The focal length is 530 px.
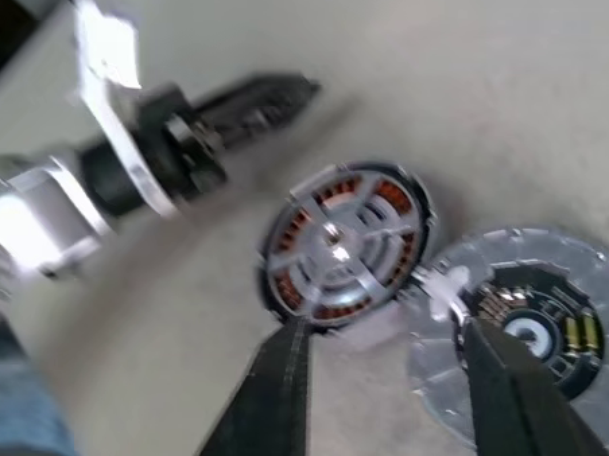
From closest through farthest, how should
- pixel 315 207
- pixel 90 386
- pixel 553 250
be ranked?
pixel 553 250, pixel 315 207, pixel 90 386

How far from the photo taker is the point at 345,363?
0.814 feet

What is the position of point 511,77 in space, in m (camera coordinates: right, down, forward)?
(0.110, -0.080, 0.281)

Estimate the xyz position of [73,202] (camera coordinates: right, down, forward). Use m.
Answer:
(-0.125, -0.014, 0.293)

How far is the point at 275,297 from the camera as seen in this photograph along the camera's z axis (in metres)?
0.249

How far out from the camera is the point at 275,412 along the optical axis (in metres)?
0.070

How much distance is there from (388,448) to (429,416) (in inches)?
0.90

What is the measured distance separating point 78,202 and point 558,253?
241 mm

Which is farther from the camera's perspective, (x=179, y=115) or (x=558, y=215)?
(x=179, y=115)

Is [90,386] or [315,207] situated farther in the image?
[90,386]

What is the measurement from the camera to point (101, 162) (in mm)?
294

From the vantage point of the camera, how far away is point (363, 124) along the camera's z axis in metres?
0.318

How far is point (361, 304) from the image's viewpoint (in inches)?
8.99

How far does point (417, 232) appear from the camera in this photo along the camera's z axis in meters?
0.230

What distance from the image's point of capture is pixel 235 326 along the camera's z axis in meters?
0.295

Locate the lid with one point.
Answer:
[535,335]

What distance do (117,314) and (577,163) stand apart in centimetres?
28.3

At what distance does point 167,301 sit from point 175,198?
0.068 m
